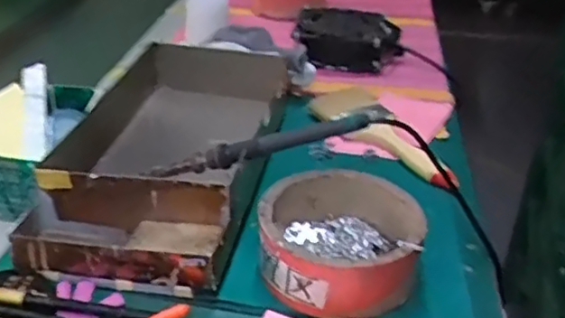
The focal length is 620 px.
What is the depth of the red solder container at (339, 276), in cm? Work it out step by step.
Edge pixels: (259, 230), (428, 230)
Real size across the view ~ 13.2 cm
Size in the image = 428 - 259 = 169 px
Depth = focal length * real size / size in the image = 620 * 13.2 / 169 = 48.4 cm
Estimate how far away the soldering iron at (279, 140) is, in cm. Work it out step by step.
Edge pixels: (150, 177), (381, 110)
Real size across the view ~ 19.9 cm
Size in the image = sqrt((381 - 150)**2 + (177 - 110)**2) = 241 px
Depth = focal length * real size / size in the image = 620 * 19.9 / 241 = 51.2 cm
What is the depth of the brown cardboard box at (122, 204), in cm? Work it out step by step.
Edge pixels: (196, 47), (105, 284)
Real size across the view ~ 23.9 cm
Size in the image = sqrt((196 - 105)**2 + (284 - 47)**2) = 254 px
Depth = focal length * real size / size in the image = 620 * 23.9 / 254 = 58.3 cm
